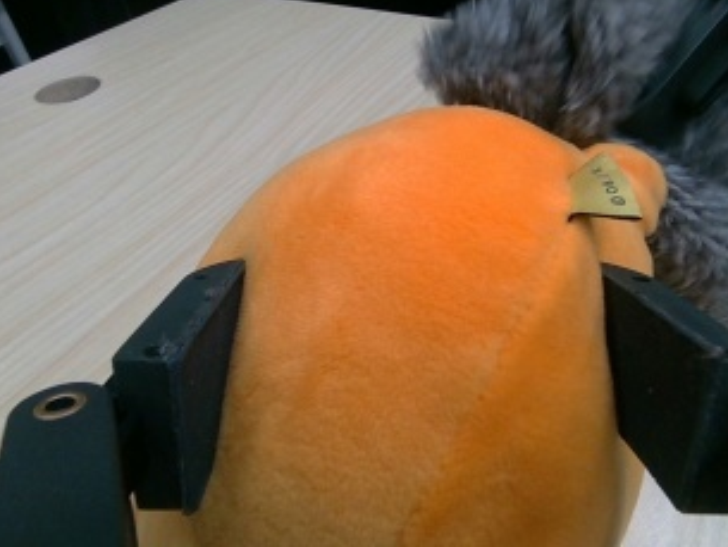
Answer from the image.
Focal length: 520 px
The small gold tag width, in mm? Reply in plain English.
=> Just about 10 mm.
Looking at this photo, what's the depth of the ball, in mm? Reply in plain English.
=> Depth: 78 mm.
